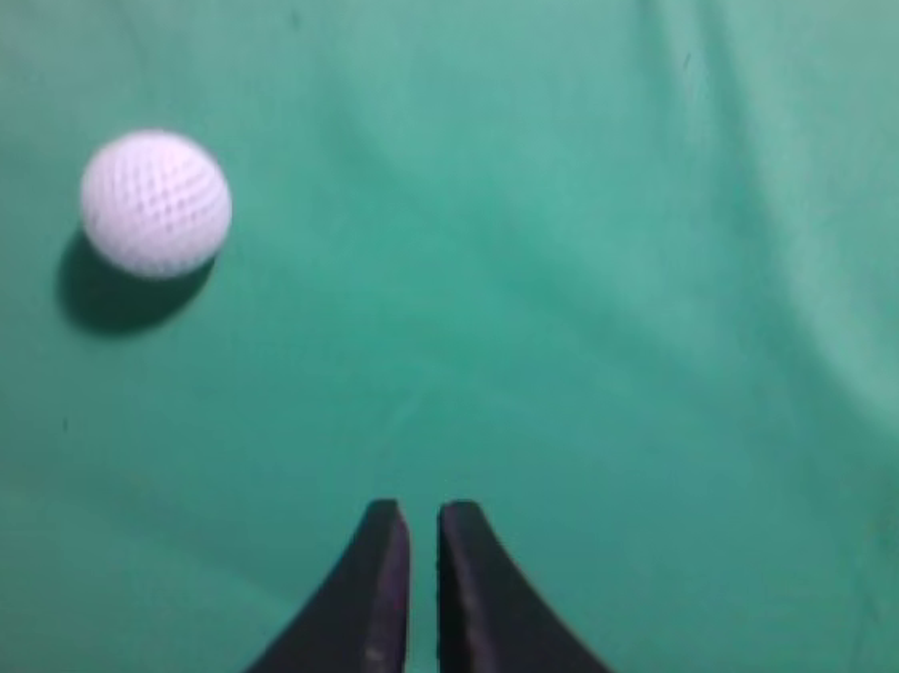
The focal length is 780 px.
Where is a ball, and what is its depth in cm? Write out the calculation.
Position in the image: (154, 186)
Edge pixels: (155, 130), (155, 278)
Span in pixels = 278 - 130 = 148 px
Physical span ≈ 3.9 cm
Distance from the camera = focal length · physical span / span in pixels = 780 · 3.9 / 148 = 20.6 cm
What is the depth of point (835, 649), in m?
0.225
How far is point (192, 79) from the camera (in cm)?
24.1
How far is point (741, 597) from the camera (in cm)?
22.6
